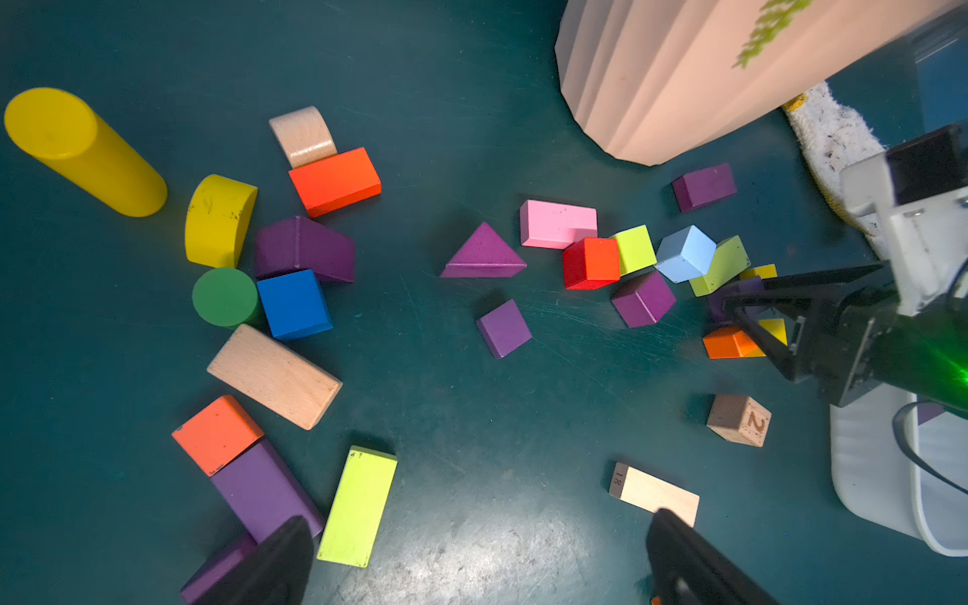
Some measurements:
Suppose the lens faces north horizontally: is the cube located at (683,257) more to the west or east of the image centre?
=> East.
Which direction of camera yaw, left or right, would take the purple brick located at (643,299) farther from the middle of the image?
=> Left.
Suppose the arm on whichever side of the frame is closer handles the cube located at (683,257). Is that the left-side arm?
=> No.
